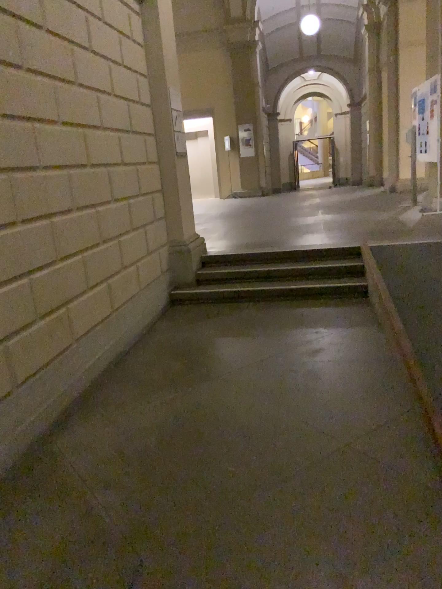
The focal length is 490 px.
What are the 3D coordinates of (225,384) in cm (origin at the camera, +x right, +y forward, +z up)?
(4, 324, -64)

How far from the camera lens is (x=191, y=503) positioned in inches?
82.5

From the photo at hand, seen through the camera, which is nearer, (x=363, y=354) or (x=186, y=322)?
(x=363, y=354)

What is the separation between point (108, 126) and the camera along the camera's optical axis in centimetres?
387

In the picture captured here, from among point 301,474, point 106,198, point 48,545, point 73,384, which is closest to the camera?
point 48,545

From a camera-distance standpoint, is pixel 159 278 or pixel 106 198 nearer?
pixel 106 198

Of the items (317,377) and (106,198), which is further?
(106,198)

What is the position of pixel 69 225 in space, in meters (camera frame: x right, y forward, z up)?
(-0.98, 3.16, 0.40)

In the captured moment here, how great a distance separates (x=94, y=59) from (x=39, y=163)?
4.34ft

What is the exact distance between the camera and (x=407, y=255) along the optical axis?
4824mm

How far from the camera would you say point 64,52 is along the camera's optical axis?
321cm

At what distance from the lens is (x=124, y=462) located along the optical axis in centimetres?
244

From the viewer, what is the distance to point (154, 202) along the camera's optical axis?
497 centimetres

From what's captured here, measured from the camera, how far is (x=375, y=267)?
453 centimetres

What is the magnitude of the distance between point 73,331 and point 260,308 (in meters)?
2.12

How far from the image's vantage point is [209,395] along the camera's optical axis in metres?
3.10

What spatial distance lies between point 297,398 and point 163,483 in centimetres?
104

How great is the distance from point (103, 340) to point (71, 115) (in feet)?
5.21

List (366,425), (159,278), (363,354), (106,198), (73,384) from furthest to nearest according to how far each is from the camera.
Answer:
1. (159,278)
2. (106,198)
3. (363,354)
4. (73,384)
5. (366,425)

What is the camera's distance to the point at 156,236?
4.99 meters

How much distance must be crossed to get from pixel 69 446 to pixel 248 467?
1003mm

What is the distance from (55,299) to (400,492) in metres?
2.13

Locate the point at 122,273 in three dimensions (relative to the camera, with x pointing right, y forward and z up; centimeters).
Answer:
(-81, 403, 12)
